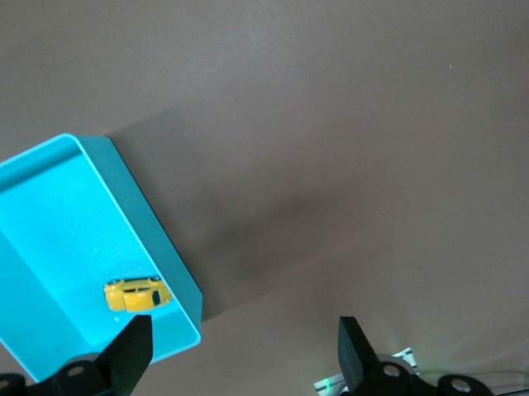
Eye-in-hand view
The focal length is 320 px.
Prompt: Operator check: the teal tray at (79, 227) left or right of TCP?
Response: Left

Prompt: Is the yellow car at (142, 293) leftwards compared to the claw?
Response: Yes

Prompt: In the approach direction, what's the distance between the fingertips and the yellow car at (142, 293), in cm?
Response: About 31.1 cm

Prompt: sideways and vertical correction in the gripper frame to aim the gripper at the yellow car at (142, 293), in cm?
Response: 17.9 cm to the left, 10.5 cm down

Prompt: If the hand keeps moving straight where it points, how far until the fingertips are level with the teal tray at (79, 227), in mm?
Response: About 320 mm

